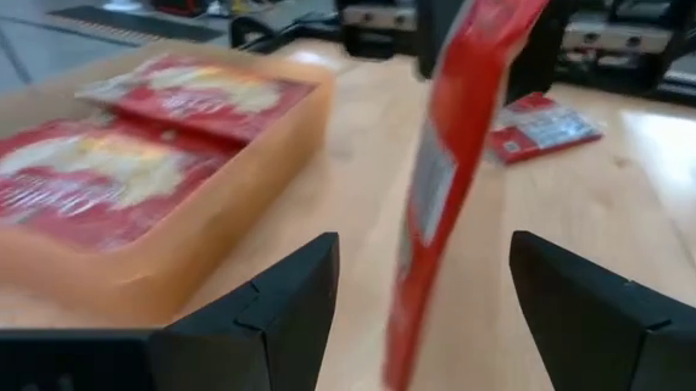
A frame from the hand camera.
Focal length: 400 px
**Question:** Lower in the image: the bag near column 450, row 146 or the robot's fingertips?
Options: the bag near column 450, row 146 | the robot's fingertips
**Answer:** the robot's fingertips

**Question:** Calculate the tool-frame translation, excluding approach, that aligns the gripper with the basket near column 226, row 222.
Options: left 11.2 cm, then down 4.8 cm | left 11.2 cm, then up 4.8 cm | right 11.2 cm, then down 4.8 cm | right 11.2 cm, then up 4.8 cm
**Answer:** left 11.2 cm, then down 4.8 cm

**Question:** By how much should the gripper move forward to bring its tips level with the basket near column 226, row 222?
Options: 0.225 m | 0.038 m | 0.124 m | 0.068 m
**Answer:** 0.124 m

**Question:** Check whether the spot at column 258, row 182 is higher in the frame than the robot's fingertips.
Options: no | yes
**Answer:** yes

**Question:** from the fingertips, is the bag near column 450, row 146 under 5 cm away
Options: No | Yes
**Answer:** Yes

